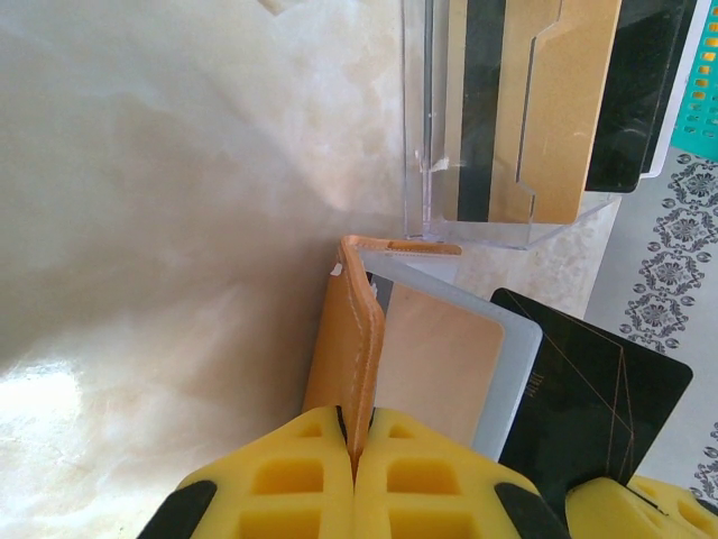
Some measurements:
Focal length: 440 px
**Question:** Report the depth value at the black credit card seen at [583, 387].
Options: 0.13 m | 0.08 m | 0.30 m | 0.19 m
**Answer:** 0.13 m

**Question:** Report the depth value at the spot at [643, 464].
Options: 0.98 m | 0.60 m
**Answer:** 0.60 m

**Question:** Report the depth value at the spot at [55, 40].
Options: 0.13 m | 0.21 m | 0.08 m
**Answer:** 0.08 m

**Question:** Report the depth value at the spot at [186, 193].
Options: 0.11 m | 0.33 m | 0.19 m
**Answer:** 0.11 m

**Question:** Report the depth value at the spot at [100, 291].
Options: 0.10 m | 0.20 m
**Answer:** 0.10 m

